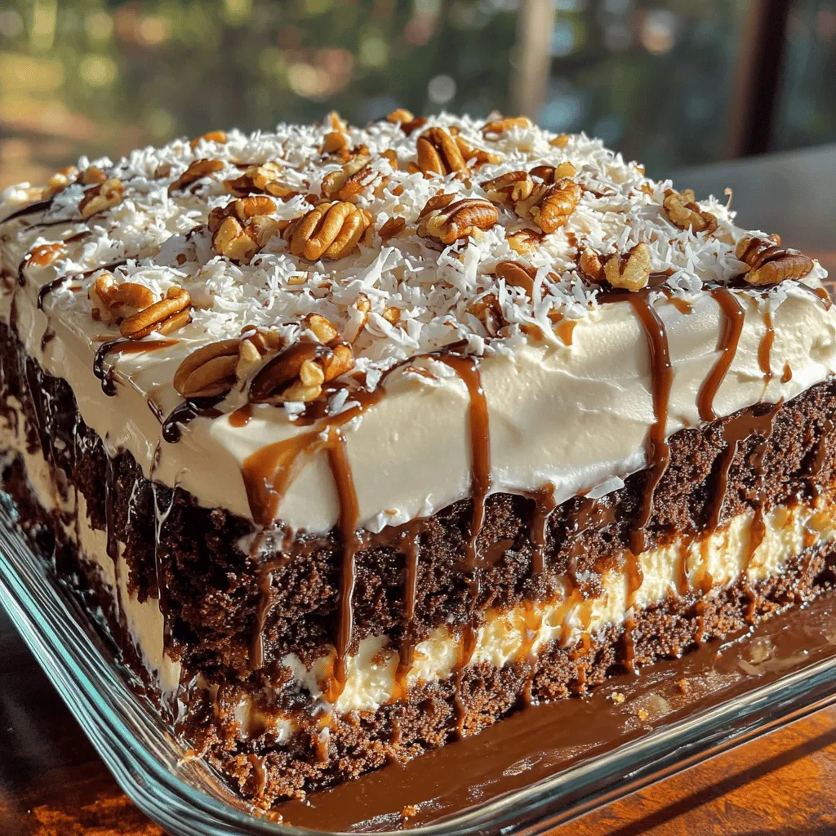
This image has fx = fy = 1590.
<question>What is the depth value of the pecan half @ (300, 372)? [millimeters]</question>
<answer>412 millimeters.</answer>
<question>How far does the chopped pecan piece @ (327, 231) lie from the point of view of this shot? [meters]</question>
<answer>0.483 meters.</answer>
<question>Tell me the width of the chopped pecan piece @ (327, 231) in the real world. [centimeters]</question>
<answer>1.7 centimeters.</answer>
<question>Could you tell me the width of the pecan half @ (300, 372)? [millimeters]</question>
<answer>16 millimeters.</answer>
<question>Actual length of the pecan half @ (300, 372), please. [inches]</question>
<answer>1.1 inches.</answer>
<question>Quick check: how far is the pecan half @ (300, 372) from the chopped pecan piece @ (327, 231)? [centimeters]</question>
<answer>8.5 centimeters.</answer>
